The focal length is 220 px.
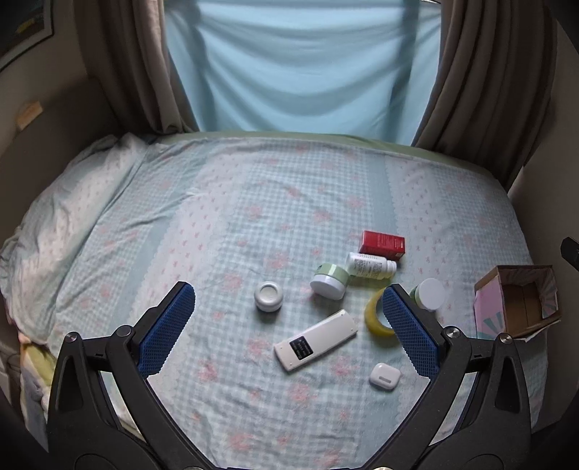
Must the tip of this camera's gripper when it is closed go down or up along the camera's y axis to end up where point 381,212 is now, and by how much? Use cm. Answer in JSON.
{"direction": "up", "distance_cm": 5.9}

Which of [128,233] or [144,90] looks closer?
[128,233]

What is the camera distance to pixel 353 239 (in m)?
0.51

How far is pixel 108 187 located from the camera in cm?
59.4

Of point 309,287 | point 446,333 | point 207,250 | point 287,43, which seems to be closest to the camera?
point 446,333

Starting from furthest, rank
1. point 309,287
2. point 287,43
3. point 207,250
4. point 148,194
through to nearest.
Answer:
1. point 287,43
2. point 148,194
3. point 207,250
4. point 309,287

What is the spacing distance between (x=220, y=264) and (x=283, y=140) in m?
0.48

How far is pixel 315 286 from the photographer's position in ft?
1.36

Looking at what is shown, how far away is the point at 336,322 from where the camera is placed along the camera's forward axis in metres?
0.38

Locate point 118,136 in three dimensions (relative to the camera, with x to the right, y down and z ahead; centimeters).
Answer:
(-82.1, -41.1, 77.3)

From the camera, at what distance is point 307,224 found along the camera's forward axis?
0.54 meters

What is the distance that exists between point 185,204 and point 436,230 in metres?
0.71

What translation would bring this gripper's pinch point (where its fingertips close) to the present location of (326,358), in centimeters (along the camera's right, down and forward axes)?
(6.7, 21.7, 22.2)

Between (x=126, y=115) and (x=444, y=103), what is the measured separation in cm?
143.1

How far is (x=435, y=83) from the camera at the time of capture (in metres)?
0.57

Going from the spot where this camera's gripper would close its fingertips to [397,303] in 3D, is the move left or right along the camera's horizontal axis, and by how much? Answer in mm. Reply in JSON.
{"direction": "right", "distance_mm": 52}

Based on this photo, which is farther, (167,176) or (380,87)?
(380,87)

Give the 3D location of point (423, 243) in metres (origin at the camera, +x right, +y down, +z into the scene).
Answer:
(0.337, 0.055, 0.489)

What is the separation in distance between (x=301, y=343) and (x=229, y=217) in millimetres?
354

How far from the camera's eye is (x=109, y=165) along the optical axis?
633 millimetres

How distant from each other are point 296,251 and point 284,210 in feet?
0.40

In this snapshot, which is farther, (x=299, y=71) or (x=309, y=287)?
(x=299, y=71)

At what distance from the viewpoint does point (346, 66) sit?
743 millimetres

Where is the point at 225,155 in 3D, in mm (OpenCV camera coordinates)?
(-222, -228, 721)

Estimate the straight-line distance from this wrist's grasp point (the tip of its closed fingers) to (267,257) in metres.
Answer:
0.36

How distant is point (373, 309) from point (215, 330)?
30.8cm

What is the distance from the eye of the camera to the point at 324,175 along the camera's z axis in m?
0.65
